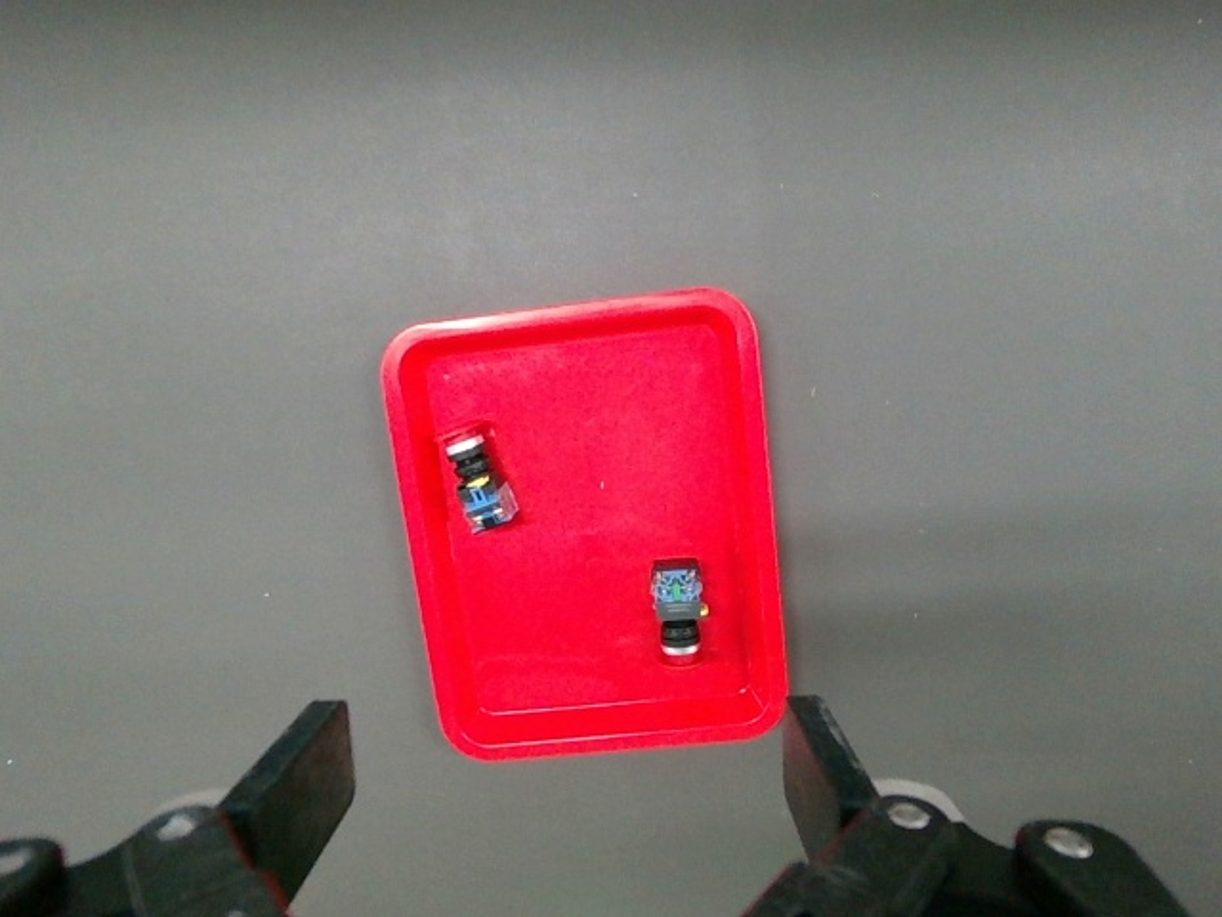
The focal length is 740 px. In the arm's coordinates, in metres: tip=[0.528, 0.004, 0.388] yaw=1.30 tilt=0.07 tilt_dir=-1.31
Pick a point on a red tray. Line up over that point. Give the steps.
Red tray: at (617, 409)
Where the gripper would land: (637, 483)
Gap right in the picture ≈ -0.014 m
Gap up in the picture ≈ 0.055 m
Picture right, in the arm's axes = (cos(yaw), sin(yaw)) = (cos(1.30), sin(1.30)) = (0.267, 0.964)
Picture up, in the arm's axes = (-sin(yaw), cos(yaw)) = (-0.964, 0.267)
Move = gap right · picture right + gap up · picture up = -0.014 · (0.267, 0.964) + 0.055 · (-0.964, 0.267) = (-0.057, 0.001) m
Target = tip + move = (0.528, 0.004) + (-0.057, 0.001) = (0.471, 0.005) m
Distance to move = √((-0.057)² + 0.001²) = 0.057 m
Lined up before moving (within 0.02 m)? 0.057 ≥ 0.02, so no
